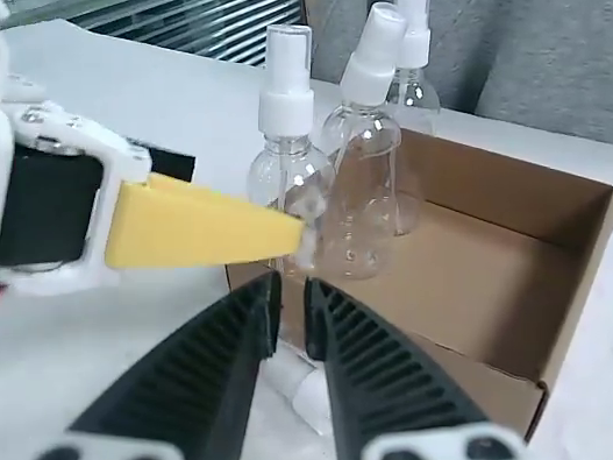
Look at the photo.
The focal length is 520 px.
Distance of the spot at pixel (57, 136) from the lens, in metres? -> 0.145
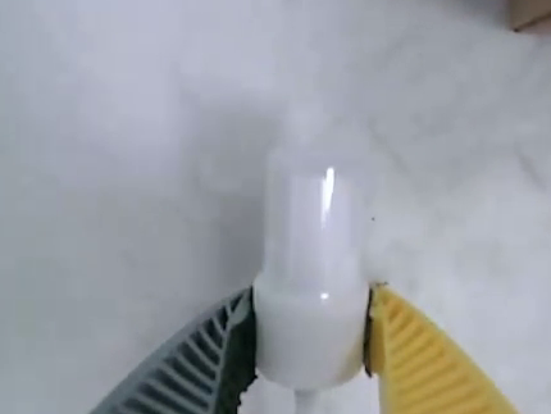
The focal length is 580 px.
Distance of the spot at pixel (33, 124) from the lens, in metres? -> 0.147
